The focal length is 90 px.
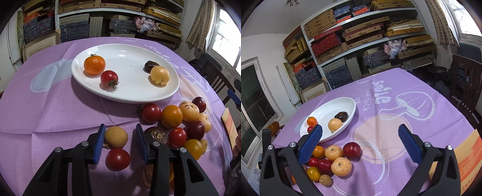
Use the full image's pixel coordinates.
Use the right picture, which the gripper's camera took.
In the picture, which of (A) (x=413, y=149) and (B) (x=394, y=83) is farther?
(B) (x=394, y=83)

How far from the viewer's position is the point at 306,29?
3.226 feet

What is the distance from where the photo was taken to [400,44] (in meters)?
1.047

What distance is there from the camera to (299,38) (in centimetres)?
118.6

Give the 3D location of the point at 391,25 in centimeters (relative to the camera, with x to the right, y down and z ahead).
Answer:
(48.8, -115.4, 104.0)

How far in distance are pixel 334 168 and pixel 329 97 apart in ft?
1.772

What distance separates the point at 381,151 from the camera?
17.5 centimetres

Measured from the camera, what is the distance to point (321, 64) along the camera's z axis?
1325 mm

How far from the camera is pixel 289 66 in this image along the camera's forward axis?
4.384 ft

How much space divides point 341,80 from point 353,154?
1373 mm

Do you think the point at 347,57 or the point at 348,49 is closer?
the point at 348,49

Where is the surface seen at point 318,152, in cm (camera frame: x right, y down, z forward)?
(-10.7, 13.8, 19.2)

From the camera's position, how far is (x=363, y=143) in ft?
0.687

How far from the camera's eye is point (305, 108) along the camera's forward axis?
663mm

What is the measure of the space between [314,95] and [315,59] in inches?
23.89

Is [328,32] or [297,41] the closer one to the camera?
[328,32]

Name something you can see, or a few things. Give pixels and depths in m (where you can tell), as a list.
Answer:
- dark wooden chair (466, 78)
- plate (331, 108): 0.429 m

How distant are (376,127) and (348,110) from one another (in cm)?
15.4
